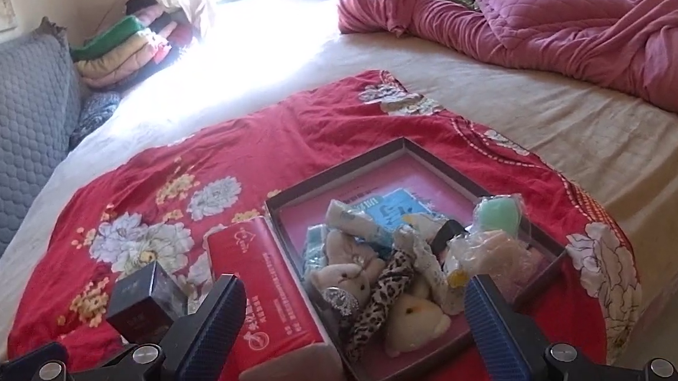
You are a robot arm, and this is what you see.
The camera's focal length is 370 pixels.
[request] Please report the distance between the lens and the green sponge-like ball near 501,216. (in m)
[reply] About 0.330m
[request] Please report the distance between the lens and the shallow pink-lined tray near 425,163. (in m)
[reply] About 0.507m
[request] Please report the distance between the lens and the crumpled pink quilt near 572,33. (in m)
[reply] About 0.646m
